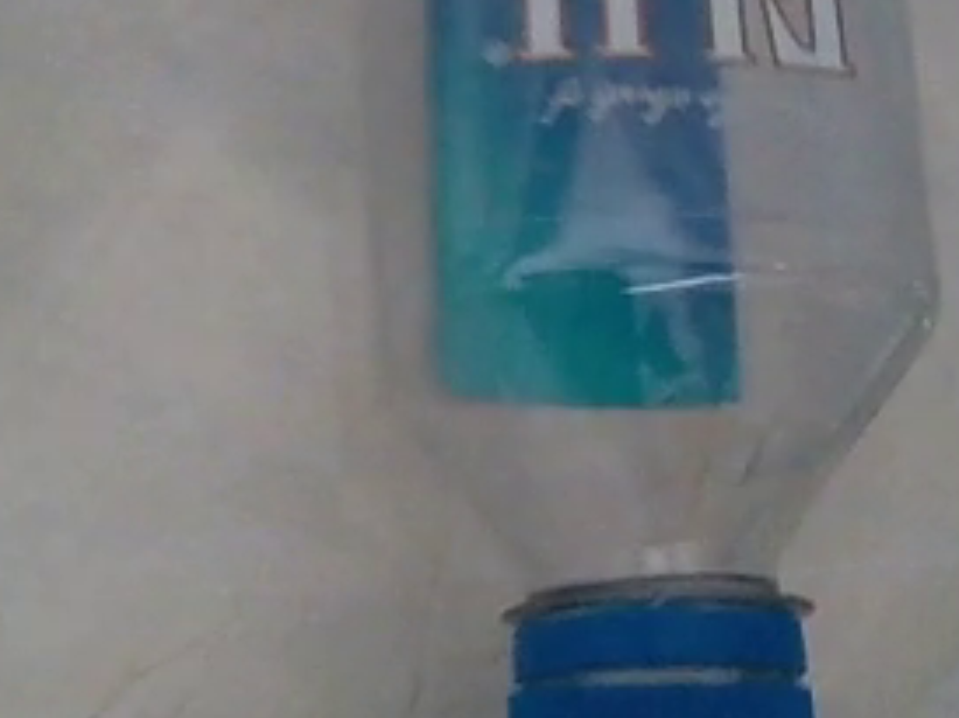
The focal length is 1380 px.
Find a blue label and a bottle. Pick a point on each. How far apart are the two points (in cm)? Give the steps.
Blue label: at (586, 278), depth ≈ 13.0 cm
Bottle: at (656, 250), depth ≈ 13.0 cm
Offset in the image plane ≈ 0.7 cm
Depth offset = 13.0 − 13.0 = 0.0 cm
Straight-line distance = √(offset in the image plane² + depth offset²) = √(0.7² + 0.0²) = 0.7 cm
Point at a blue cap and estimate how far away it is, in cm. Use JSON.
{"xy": [656, 716], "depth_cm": 12.7}
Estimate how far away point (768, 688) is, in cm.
12.9
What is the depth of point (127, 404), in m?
0.168
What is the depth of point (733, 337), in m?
0.131
